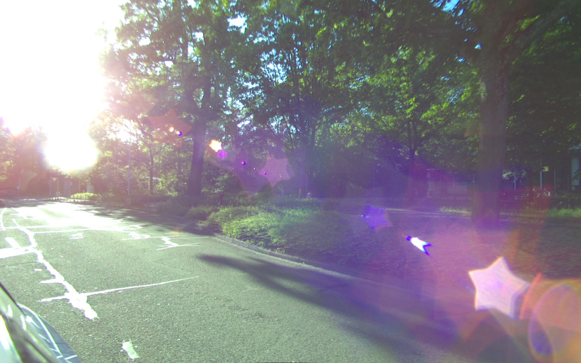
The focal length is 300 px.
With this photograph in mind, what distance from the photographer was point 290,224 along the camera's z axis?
8.22 m

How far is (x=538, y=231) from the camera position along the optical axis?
533 cm

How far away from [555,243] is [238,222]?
26.7 ft

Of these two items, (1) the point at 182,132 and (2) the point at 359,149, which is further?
(2) the point at 359,149

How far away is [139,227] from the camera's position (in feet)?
48.0

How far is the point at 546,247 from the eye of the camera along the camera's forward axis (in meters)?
4.32

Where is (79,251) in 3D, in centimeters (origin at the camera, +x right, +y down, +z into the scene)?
(-565, 189, 826)

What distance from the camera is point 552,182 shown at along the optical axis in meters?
35.2

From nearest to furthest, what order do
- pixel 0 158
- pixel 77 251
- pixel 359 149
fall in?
1. pixel 77 251
2. pixel 359 149
3. pixel 0 158

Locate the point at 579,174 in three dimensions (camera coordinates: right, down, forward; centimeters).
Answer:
(1001, -18, 1030)

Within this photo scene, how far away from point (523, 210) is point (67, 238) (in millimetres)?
18632

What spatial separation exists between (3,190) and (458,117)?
10059 cm

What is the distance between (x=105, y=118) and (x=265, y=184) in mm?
23293

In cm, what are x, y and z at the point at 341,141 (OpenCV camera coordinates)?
(624, -427, 3377)

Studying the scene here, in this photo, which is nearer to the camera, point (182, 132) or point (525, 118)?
point (525, 118)

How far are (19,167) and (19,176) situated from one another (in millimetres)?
6201

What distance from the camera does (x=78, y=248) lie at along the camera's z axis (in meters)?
8.77

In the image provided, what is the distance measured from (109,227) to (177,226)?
3.08 metres

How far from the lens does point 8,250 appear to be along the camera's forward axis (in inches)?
331

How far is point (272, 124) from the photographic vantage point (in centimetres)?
1410

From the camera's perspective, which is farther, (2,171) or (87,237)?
(2,171)

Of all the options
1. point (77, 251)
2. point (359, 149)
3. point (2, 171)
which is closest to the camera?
point (77, 251)

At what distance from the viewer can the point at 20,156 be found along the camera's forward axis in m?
67.6
